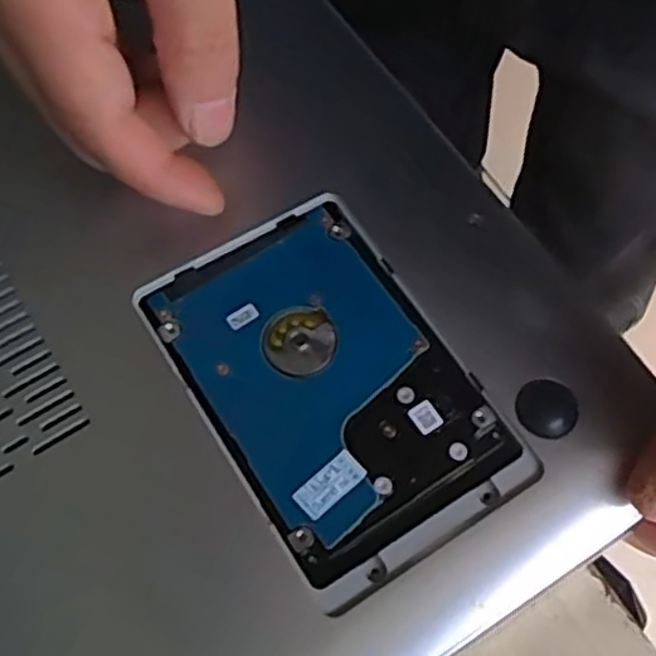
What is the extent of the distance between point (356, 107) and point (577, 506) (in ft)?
0.508

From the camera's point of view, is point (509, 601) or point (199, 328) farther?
point (199, 328)

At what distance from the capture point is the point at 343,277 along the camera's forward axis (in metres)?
0.254

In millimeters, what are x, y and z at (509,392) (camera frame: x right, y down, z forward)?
(53, 19, 234)

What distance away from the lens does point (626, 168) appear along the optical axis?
1.657ft

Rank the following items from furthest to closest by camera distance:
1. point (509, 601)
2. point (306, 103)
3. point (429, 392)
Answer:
point (306, 103) > point (429, 392) > point (509, 601)

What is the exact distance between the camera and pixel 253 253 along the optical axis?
258mm

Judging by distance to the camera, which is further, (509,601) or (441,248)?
(441,248)

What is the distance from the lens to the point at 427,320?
0.806 ft

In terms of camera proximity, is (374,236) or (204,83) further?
(374,236)

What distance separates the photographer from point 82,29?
8.03 inches

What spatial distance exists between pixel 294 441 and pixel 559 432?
0.077m

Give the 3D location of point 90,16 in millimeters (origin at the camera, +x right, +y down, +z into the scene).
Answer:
(-60, -78, 205)

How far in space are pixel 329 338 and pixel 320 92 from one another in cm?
9.7

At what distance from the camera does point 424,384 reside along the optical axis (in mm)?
237

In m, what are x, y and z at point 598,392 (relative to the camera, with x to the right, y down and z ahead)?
(0.080, 0.019, 0.234)

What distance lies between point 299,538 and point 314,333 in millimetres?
62

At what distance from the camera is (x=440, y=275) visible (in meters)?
0.253

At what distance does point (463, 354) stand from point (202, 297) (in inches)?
3.28

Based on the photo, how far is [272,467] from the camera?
0.747ft

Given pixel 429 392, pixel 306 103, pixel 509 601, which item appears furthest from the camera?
pixel 306 103

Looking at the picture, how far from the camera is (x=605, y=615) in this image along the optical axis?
22.7 centimetres

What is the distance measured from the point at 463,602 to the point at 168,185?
14.2cm
